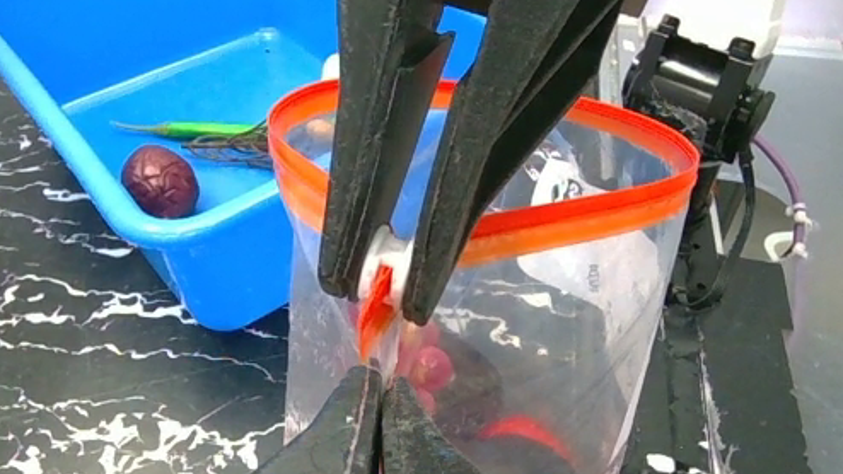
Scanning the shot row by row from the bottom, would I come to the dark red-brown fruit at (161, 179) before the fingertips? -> No.
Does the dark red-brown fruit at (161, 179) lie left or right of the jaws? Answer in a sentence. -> In this image, the dark red-brown fruit at (161, 179) sits on the gripper's left.
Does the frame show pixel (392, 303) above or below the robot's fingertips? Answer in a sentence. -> Pixel (392, 303) appears above the robot's fingertips in the frame.
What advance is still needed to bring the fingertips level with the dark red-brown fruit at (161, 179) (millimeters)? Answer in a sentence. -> The remaining forward travel before the fingers are even with the dark red-brown fruit at (161, 179) is 321 mm.
